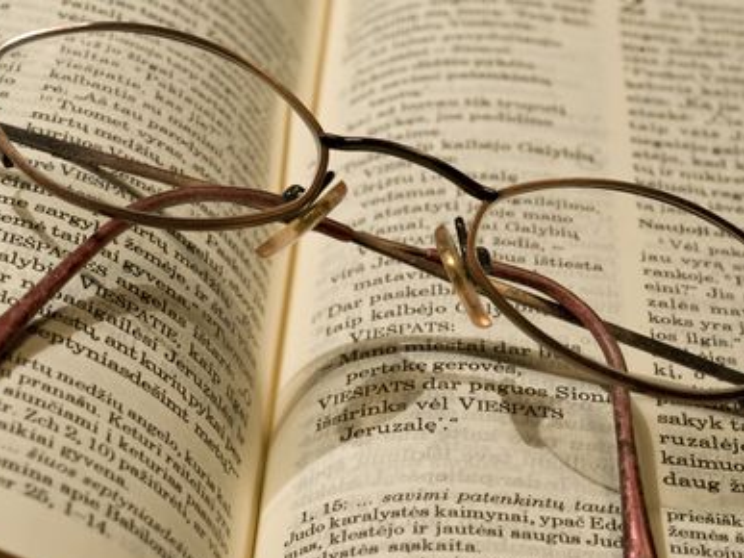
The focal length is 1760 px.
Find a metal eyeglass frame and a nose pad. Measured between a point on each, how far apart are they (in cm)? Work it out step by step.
Metal eyeglass frame: at (427, 260), depth ~ 23.6 cm
Nose pad: at (460, 278), depth ~ 22.8 cm
Offset across the image ~ 0.5 cm
Depth offset = 23.6 - 22.8 = 0.8 cm
Straight-line distance = sqrt(offset across the image**2 + depth offset**2) = sqrt(0.5**2 + 0.8**2) = 0.9 cm
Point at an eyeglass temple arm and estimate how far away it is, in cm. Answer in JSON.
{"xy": [654, 347], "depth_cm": 23.6}
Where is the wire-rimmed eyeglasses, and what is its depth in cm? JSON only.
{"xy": [489, 254], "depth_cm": 23.6}
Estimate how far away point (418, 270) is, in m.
0.242
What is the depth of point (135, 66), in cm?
24.9
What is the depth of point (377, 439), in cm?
22.5
